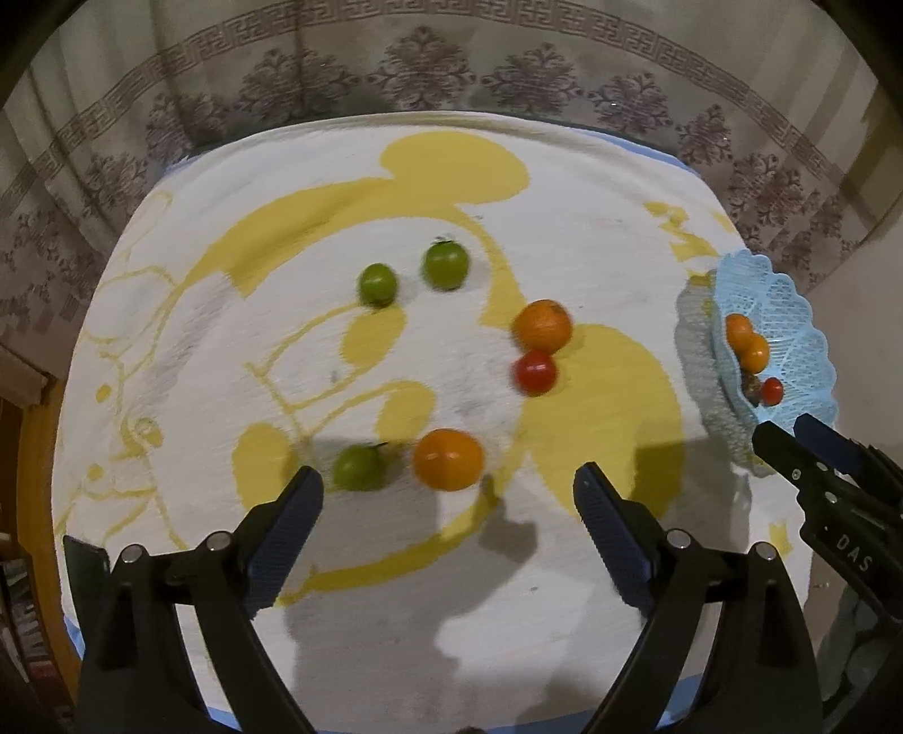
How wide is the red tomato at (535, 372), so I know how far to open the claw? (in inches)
It measures about 1.2 in.

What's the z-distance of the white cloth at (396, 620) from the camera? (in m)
It's 0.175 m away.

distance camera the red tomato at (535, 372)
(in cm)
It's 21.7 cm away.

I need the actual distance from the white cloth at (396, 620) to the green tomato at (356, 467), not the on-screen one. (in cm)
That's roughly 10.4 cm.

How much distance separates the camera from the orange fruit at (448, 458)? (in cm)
Its depth is about 18.9 cm.

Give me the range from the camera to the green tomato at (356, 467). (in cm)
The green tomato at (356, 467) sits about 18.9 cm away.

